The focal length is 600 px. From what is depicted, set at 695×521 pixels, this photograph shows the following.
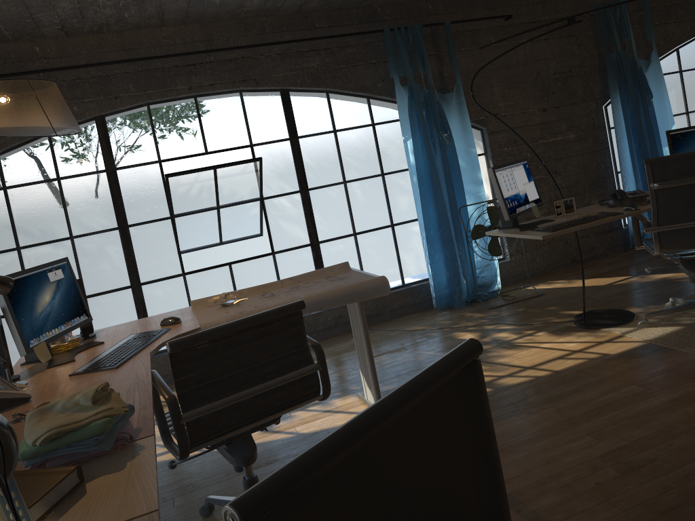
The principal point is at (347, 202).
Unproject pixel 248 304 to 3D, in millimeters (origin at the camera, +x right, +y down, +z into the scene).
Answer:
(-465, 481, 2824)

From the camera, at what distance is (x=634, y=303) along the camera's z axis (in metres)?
4.07

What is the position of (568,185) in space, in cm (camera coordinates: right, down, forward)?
(200, -15, 543)

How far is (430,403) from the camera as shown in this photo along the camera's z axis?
0.76 m

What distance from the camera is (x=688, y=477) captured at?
2079 mm

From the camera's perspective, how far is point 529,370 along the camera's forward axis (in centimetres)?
328

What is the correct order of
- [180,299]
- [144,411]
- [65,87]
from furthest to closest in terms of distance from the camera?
[180,299]
[65,87]
[144,411]

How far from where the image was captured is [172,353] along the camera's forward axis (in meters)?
1.89

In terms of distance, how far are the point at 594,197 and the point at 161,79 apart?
3.91 metres

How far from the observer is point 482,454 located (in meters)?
0.83

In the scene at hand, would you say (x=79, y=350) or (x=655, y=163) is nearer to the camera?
(x=79, y=350)

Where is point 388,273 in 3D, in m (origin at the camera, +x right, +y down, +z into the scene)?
(1.00, 1.73, 14.62)

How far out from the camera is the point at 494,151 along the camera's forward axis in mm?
5183

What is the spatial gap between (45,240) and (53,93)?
1810 centimetres

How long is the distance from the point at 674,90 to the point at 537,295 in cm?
573

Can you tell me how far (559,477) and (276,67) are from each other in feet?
11.1

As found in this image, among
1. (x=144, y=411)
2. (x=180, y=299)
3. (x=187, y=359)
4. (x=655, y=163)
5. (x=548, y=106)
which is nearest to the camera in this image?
(x=144, y=411)

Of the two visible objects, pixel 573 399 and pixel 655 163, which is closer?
pixel 573 399

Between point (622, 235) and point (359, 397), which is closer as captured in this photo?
point (359, 397)

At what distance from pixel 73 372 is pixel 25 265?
708 inches

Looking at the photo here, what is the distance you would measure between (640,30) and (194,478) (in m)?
5.42

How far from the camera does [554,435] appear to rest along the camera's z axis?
2535 mm

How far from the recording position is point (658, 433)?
2.40 meters
